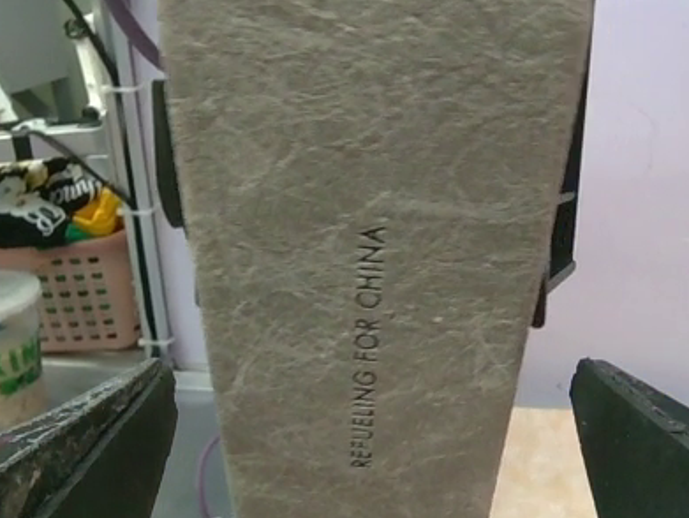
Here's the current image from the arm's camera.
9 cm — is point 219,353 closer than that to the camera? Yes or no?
no
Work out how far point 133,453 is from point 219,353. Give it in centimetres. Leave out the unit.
2.6
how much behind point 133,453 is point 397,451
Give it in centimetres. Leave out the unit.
2.5
